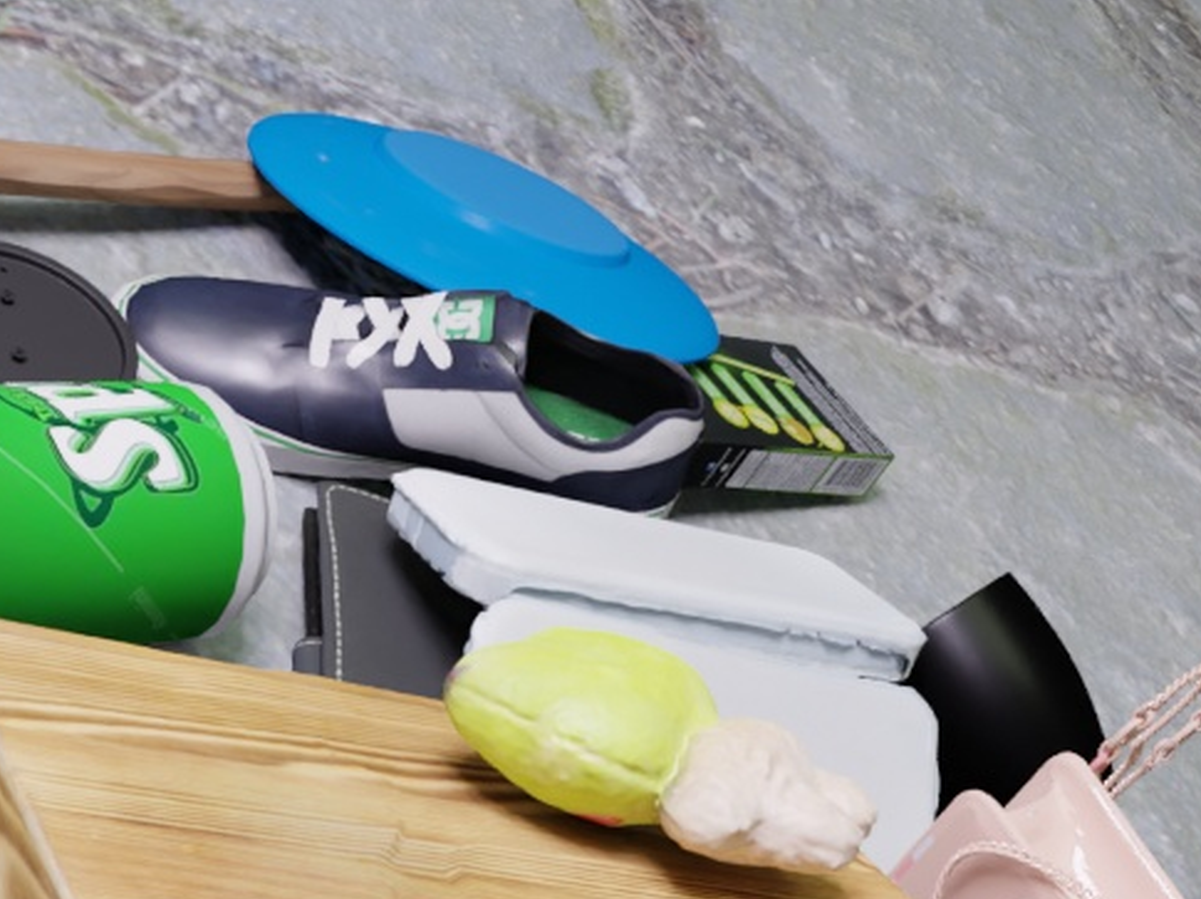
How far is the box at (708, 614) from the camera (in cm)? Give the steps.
Edges: (392, 482), (940, 777)
True size ≈ 22.5 cm
Apparent size = √((940 - 392)² + (777 - 482)²) = 622 px
Focal length ≈ 2270 px
Distance from the camera = focal length × true size / apparent size = 2270 × 22.5 / 622 = 82.1 cm
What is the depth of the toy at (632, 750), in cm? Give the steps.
Edges: (448, 676), (876, 818)
True size ≈ 11.9 cm
Apparent size = √((876 - 448)² + (818 - 676)²) = 451 px
Distance from the camera = focal length × true size / apparent size = 2270 × 11.9 / 451 = 59.9 cm
